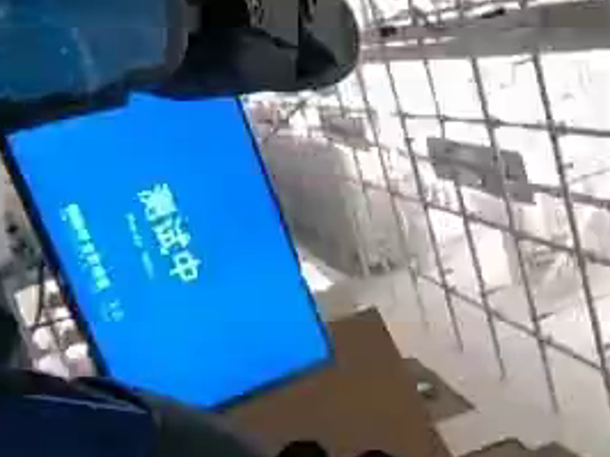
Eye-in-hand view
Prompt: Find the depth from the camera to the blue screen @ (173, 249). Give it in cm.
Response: 128.9cm.

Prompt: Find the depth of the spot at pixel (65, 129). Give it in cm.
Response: 121.9cm.

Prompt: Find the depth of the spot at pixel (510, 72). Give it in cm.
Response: 432.2cm.

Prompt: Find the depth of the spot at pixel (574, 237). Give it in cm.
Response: 416.8cm.

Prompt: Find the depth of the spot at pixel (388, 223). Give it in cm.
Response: 577.8cm.

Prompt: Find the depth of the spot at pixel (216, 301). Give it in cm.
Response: 131.9cm.

